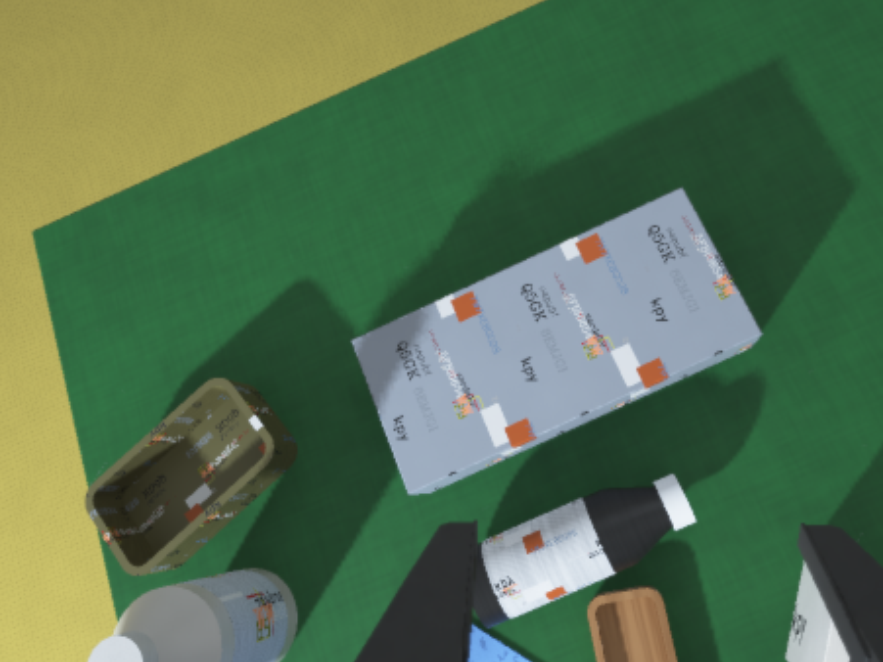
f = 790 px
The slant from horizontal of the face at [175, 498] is 0 deg.
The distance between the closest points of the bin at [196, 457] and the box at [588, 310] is 7.4 centimeters.
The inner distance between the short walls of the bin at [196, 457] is 11.3 centimeters.
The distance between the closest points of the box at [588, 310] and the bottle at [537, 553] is 4.1 centimeters.
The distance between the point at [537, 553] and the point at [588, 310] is 14.5 centimeters.
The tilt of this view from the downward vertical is 17 deg.
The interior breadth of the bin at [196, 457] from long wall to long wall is 6.1 centimeters.
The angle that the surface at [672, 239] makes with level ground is 0 deg.
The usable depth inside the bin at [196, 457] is 3.2 centimeters.
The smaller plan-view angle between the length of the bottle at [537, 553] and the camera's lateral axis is 22 deg.
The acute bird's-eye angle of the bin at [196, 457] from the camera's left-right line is 40 deg.
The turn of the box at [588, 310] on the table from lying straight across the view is 22 deg.
